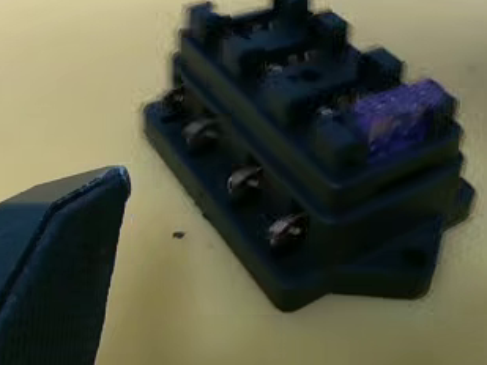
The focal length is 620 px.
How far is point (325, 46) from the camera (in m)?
0.140
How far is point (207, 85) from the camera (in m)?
0.143
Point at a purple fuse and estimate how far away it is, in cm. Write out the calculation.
Position in the image: (399, 118)
Endpoints: (396, 87), (415, 146)
Size in the image = √((415 - 396)² + (146 - 87)²) = 62 px
Physical size ≈ 1.2 cm
Depth = focal length × physical size / size in the image = 620 × 1.2 / 62 = 12.0 cm
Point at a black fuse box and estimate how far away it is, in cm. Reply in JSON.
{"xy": [322, 162], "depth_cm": 11.5}
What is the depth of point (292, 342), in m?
0.112
